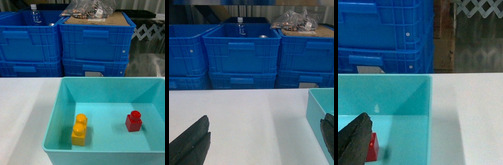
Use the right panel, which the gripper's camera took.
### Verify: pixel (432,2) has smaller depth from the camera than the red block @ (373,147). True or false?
False

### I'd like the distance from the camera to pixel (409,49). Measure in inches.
25.3 inches

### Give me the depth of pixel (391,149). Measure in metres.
0.406 metres

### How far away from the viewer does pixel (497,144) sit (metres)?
0.416 metres

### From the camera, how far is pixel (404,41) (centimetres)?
63.1 centimetres

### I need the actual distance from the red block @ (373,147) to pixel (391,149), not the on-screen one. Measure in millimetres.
45 millimetres

